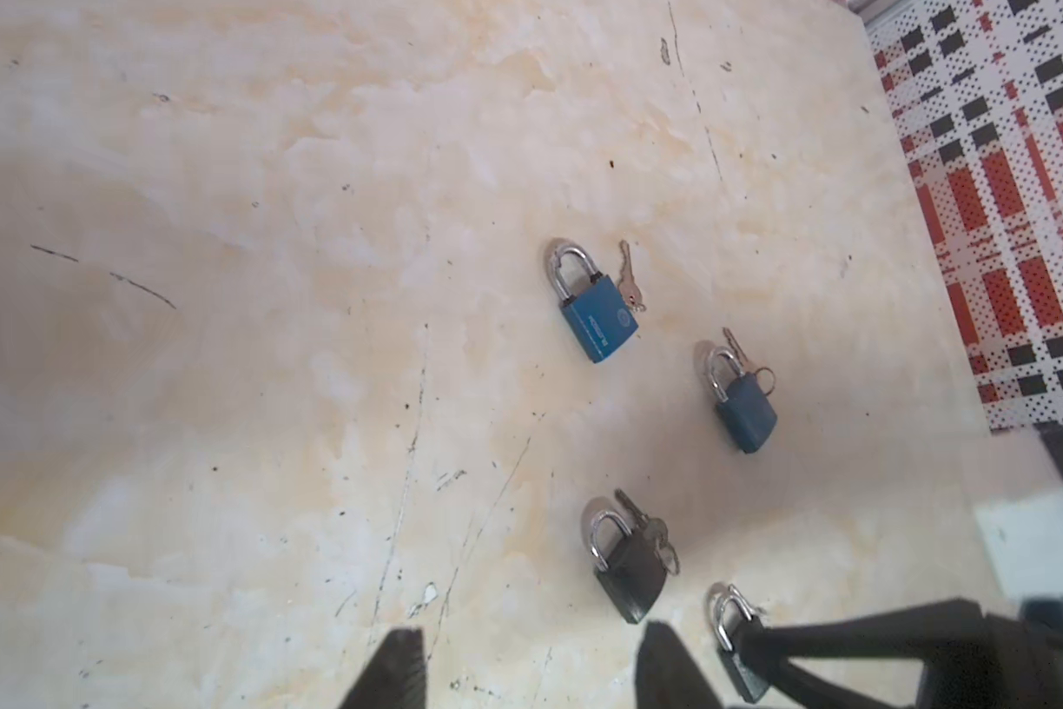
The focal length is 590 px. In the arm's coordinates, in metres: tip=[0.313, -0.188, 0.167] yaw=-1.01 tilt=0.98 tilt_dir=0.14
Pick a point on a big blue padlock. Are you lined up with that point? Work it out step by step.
Big blue padlock: pixel (745, 407)
Where the gripper would land if lowered straight down: (303, 625)
Gap right in the image ≈ 0.249 m
Gap up in the image ≈ 0.109 m
Image right, in the arm's axes = (cos(yaw), sin(yaw)) = (cos(-1.01), sin(-1.01)) = (0.532, -0.847)
Image up, in the arm's axes = (-sin(yaw), cos(yaw)) = (0.847, 0.532)
Move = gap right * image right + gap up * image up = 0.249 * (0.532, -0.847) + 0.109 * (0.847, 0.532) = (0.225, -0.153) m
Target = tip + move = (0.313, -0.188) + (0.225, -0.153) = (0.538, -0.341) m
Distance to move = sqrt(0.225^2 + (-0.153)^2) = 0.272 m
Lined up (within 0.02 m)? 0.272 >= 0.02, so no
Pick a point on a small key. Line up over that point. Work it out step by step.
Small key: pixel (623, 284)
Where the gripper would land if lowered straight down: (303, 625)
Gap right in the image ≈ 0.162 m
Gap up in the image ≈ 0.171 m
Image right, in the arm's axes = (cos(yaw), sin(yaw)) = (cos(-1.01), sin(-1.01)) = (0.532, -0.847)
Image up, in the arm's axes = (-sin(yaw), cos(yaw)) = (0.847, 0.532)
Move = gap right * image right + gap up * image up = 0.162 * (0.532, -0.847) + 0.171 * (0.847, 0.532) = (0.231, -0.046) m
Target = tip + move = (0.313, -0.188) + (0.231, -0.046) = (0.544, -0.234) m
Distance to move = sqrt(0.231^2 + (-0.046)^2) = 0.236 m
Lined up already (within 0.02 m)? 0.236 >= 0.02, so no
